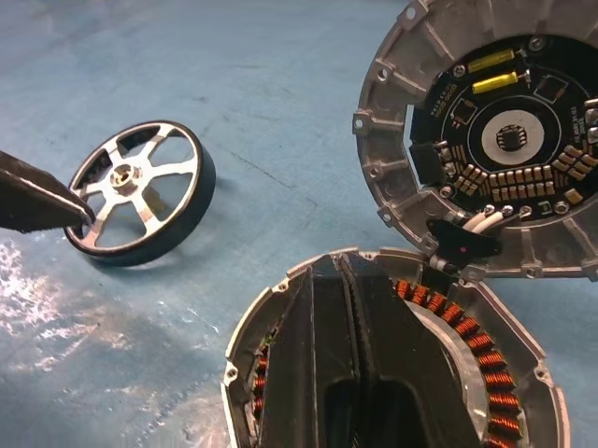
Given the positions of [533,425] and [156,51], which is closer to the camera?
[533,425]

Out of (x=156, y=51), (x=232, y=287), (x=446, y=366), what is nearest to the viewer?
(x=446, y=366)

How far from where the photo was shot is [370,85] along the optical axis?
11.5 centimetres

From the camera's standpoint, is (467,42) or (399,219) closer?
(467,42)

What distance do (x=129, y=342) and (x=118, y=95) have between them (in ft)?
0.840

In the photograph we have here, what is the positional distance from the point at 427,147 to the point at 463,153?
1.1cm

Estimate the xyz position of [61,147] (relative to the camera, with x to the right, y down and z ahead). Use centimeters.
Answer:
(-18.1, -5.8, 27.6)

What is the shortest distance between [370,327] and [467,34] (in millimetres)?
81

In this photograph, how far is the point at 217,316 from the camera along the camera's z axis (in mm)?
164

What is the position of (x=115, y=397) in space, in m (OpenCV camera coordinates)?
(-0.072, 0.069, 0.143)

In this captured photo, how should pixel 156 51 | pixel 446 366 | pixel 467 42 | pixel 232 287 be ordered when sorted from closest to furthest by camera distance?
pixel 446 366, pixel 467 42, pixel 232 287, pixel 156 51

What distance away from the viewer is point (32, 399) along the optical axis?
5.76 inches

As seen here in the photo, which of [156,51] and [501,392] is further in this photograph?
[156,51]

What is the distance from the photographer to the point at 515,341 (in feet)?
0.369

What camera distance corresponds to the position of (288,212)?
0.205m

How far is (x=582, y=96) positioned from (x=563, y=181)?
0.023m

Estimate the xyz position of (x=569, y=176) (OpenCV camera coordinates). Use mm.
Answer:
(78, -13, 103)

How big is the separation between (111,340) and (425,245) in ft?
0.457

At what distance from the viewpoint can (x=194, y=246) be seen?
0.194 meters

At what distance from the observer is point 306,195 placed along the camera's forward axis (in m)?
0.212

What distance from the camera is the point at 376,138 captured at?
0.406ft

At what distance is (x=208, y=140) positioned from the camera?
0.860ft

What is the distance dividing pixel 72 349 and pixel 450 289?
0.527ft
